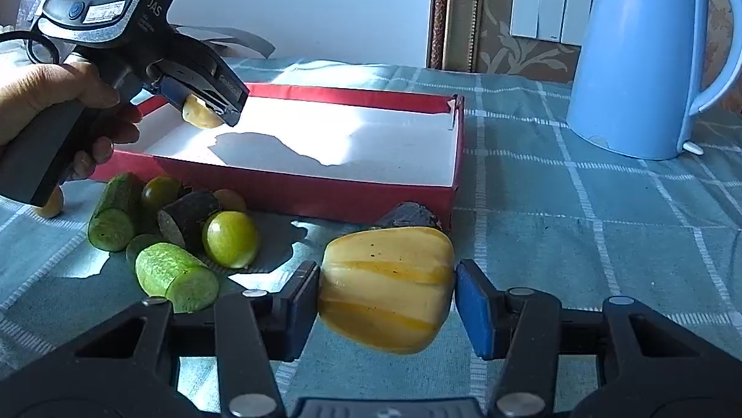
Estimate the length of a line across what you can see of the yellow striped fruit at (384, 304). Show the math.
Actual size ≈ 3.7 cm
Edge pixels: (380, 350), (391, 228)
Size in the image = sqrt((391 - 380)^2 + (350 - 228)^2) = 122 px
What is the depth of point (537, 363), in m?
0.066
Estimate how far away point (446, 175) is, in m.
0.373
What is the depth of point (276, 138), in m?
0.426
